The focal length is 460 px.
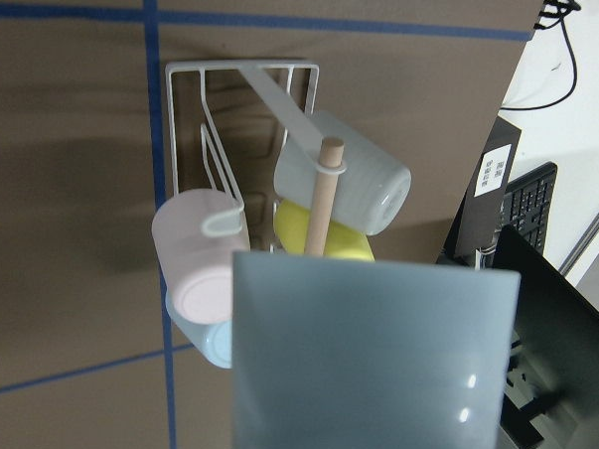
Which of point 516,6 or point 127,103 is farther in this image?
point 516,6

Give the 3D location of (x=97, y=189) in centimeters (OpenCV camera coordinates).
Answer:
(-17.8, -3.1, 40.7)

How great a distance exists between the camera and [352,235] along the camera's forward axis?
0.35 m

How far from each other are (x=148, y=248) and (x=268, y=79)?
21.7cm

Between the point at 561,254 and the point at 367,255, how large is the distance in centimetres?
93.1

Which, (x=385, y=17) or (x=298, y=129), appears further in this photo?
(x=385, y=17)

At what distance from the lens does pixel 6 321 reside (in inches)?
17.86

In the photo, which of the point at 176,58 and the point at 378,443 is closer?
the point at 378,443

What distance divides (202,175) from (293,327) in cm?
34.1

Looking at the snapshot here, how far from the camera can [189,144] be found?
0.41 m

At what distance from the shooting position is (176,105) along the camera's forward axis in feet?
1.27

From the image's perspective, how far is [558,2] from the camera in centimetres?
53.8

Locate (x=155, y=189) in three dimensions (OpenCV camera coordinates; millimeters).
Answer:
(-134, -33, 429)

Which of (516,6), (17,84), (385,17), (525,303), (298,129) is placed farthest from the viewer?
(525,303)

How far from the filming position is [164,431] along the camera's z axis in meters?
0.68

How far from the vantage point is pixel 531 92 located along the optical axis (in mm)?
704

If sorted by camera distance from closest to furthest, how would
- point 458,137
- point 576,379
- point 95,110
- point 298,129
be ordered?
point 298,129
point 95,110
point 458,137
point 576,379

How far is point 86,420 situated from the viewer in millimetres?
597

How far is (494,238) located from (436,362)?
2.509 ft

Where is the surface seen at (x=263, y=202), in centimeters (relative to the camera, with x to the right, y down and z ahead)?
(-3.8, -2.4, 48.8)

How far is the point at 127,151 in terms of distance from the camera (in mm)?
397

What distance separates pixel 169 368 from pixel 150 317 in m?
0.10

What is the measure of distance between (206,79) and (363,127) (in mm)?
176
